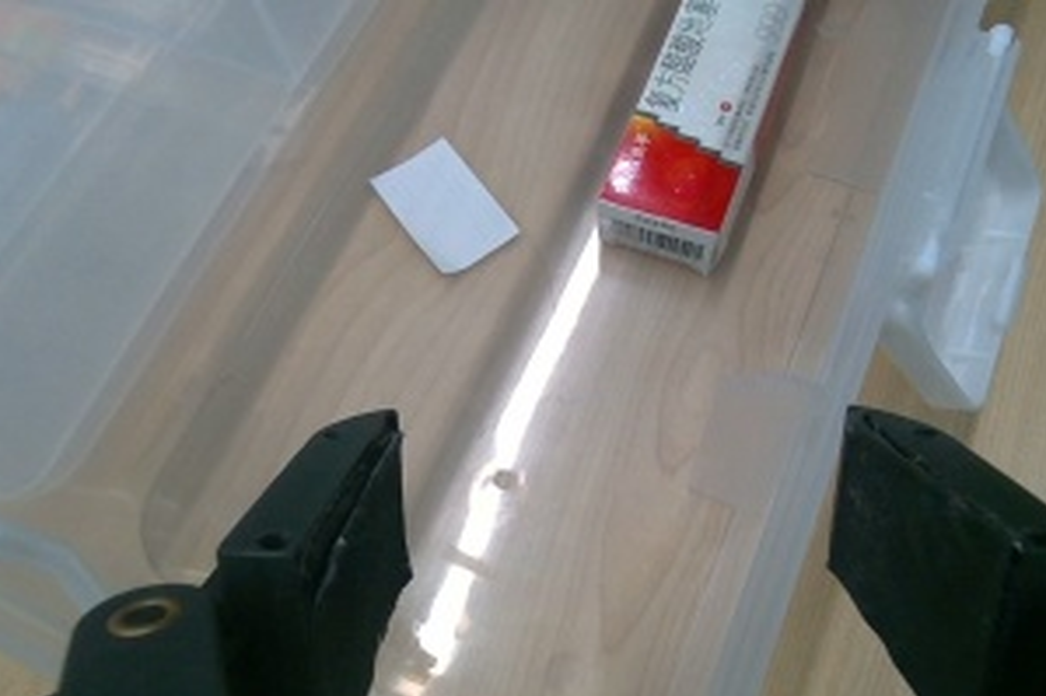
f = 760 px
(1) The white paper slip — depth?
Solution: 10.5in
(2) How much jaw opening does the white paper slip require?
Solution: 1.2in
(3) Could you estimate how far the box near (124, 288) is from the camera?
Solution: 10.8in
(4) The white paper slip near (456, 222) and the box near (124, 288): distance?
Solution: 4.9in
